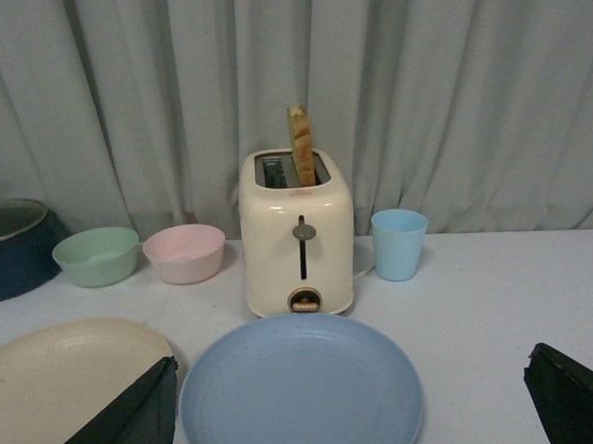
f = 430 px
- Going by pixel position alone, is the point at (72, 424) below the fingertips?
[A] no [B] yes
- B
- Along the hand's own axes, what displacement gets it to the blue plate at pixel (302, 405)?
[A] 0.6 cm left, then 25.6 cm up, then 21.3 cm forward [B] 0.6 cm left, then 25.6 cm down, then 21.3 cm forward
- B
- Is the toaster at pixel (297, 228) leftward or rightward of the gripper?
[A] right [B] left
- B
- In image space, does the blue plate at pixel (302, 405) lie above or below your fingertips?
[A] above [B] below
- B
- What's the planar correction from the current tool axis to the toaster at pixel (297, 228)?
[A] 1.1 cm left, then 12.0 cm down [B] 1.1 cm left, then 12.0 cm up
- A
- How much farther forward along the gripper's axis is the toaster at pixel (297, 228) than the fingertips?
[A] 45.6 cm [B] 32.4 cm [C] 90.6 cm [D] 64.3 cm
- B
